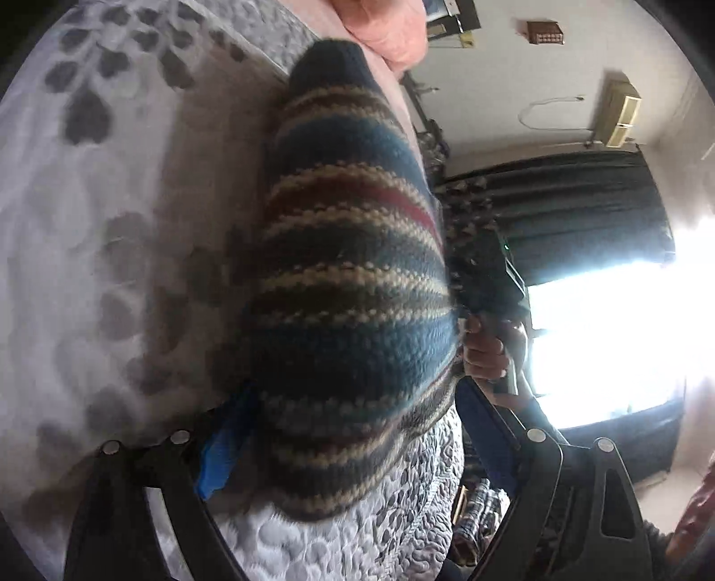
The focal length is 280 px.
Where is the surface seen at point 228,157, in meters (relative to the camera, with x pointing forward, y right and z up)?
(0.119, -0.069, 0.077)

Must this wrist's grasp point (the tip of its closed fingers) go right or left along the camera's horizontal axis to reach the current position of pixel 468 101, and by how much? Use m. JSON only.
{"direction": "right", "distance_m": 0.899}

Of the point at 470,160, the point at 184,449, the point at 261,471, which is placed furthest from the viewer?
the point at 470,160

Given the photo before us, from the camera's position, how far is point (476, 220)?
2.22m

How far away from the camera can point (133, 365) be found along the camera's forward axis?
0.07 metres

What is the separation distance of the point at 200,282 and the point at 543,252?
98.17 inches

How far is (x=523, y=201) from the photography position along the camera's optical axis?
2.01 meters

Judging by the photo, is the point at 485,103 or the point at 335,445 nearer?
the point at 335,445

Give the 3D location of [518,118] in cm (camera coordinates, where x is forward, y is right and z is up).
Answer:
(177.4, 147.1, 170.4)

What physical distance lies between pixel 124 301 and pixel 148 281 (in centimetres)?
1.3

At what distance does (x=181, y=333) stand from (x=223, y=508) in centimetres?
8.0

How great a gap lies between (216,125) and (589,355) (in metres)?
2.87

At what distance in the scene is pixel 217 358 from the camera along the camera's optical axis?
0.344 ft

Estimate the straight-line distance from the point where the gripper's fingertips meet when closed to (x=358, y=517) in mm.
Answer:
147

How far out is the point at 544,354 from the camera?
207.0 cm

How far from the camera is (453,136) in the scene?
2118 millimetres

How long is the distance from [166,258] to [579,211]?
9.100 ft

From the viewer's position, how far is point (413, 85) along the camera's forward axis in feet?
4.36

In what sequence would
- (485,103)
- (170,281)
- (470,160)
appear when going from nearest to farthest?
(170,281), (485,103), (470,160)

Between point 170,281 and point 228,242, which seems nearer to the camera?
point 170,281

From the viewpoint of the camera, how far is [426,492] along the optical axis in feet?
1.05

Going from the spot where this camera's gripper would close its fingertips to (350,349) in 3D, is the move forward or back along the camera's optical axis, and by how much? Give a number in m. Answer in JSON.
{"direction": "back", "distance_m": 0.051}

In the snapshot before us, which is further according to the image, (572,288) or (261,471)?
(572,288)

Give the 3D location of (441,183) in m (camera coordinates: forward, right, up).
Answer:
(2.351, 0.787, 1.147)

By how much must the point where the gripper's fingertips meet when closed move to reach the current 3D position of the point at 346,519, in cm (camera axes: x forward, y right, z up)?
(2.9, -0.9, -12.9)

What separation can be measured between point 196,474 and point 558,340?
8.956 ft

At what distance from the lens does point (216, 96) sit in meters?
0.11
